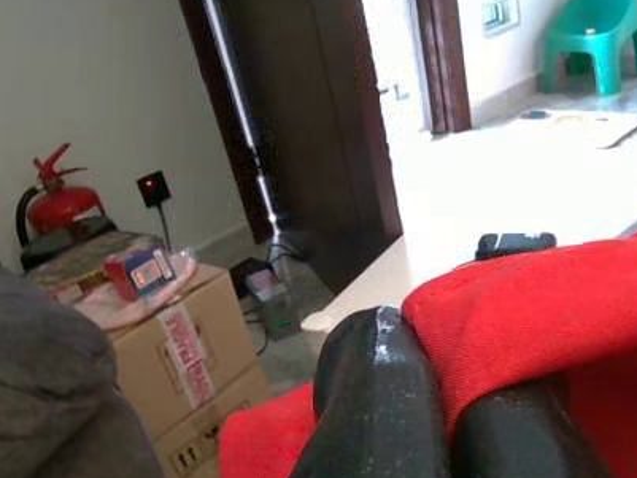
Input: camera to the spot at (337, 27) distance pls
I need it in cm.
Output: roughly 106.0 cm
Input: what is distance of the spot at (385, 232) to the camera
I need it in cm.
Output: roughly 115.9 cm
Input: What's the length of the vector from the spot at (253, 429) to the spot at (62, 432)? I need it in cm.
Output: roughly 59.1 cm
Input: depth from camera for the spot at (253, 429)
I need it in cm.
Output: roughly 10.5 cm
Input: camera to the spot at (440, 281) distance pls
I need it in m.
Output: roughly 0.083 m
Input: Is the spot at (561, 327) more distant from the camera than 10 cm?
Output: no
